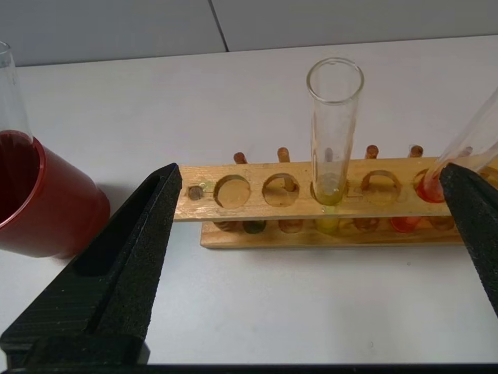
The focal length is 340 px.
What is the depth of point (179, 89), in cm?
36.2
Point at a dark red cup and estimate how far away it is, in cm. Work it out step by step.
Position in the image: (47, 225)
Edges: (22, 253), (39, 142)
Size in pixels = √((39 − 22)² + (253 − 142)²) = 112 px
Real size ≈ 8.4 cm
Depth = focal length × real size ÷ size in pixels = 340 × 8.4 ÷ 112 = 25.5 cm
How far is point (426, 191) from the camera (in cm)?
19.5
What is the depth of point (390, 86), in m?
0.337
